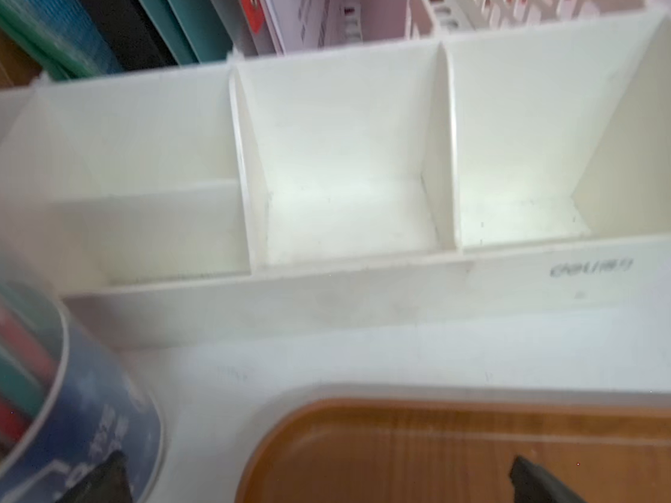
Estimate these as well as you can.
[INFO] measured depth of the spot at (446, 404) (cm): 15
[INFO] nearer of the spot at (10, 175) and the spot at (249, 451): spot at (10, 175)
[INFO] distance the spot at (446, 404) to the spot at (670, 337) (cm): 10
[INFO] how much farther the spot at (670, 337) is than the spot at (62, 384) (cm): 7
